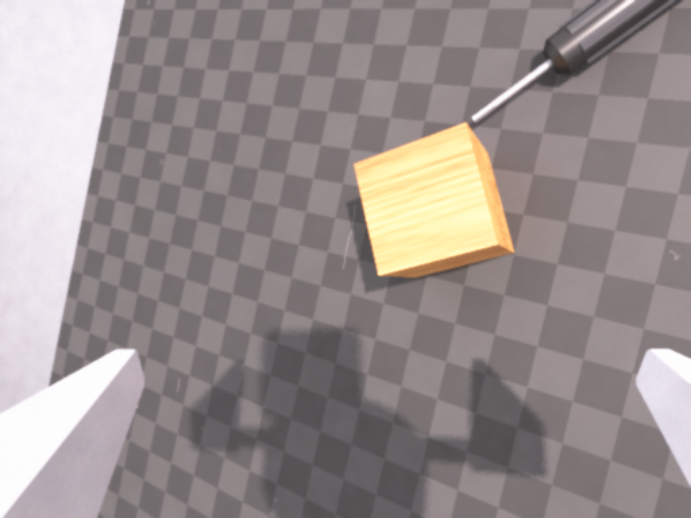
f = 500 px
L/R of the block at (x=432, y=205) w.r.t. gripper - right
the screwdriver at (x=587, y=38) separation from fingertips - 16.1 centimeters
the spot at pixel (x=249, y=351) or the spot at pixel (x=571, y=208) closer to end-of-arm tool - the spot at pixel (x=571, y=208)
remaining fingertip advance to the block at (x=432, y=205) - 9.2 centimeters
